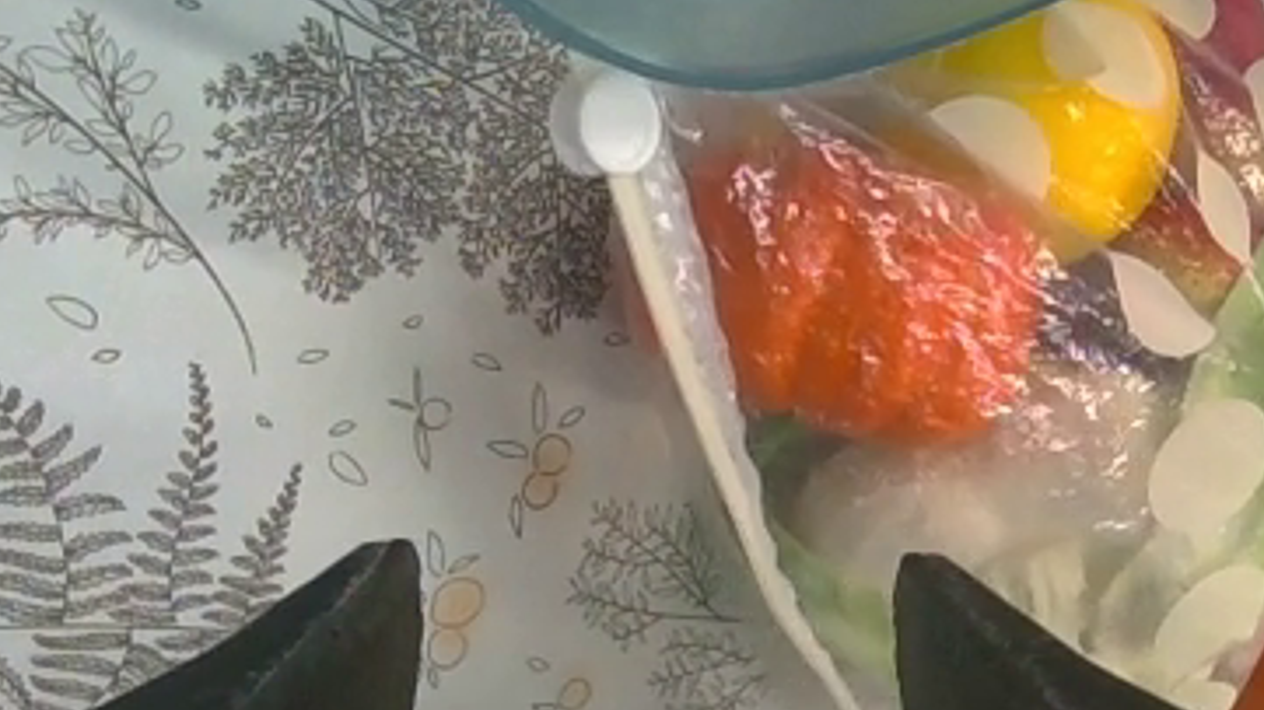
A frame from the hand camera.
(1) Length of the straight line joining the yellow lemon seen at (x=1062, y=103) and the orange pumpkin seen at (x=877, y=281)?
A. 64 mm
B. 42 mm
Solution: A
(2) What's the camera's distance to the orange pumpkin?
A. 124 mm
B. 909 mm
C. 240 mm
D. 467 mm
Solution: C
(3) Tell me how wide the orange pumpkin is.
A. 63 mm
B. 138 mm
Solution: A
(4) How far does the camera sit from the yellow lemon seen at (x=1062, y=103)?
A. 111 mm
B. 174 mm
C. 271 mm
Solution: C
